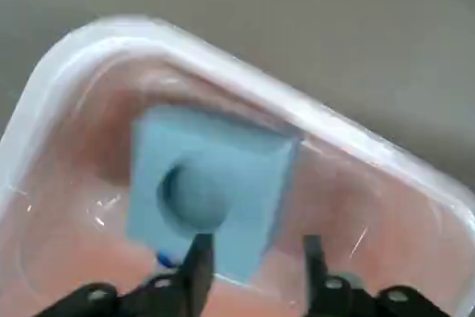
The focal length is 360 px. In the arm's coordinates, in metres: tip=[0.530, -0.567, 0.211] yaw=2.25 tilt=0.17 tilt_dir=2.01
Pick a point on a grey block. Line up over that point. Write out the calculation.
Grey block: at (208, 187)
Where the gripper would land: (245, 182)
Gap right in the picture ≈ -0.028 m
Gap up in the picture ≈ -0.007 m
Picture right, in the arm's axes = (cos(yaw), sin(yaw)) = (cos(2.25), sin(2.25)) = (-0.628, 0.778)
Picture up, in the arm's axes = (-sin(yaw), cos(yaw)) = (-0.778, -0.628)
Move = gap right * picture right + gap up * picture up = -0.028 * (-0.628, 0.778) + (-0.007) * (-0.778, -0.628) = (0.023, -0.017) m
Goal = tip + move = (0.530, -0.567) + (0.023, -0.017) = (0.553, -0.584) m
Length of the move = sqrt(0.023^2 + (-0.017)^2) = 0.029 m
Already lined up (within 0.02 m)? 0.029 >= 0.02, so no
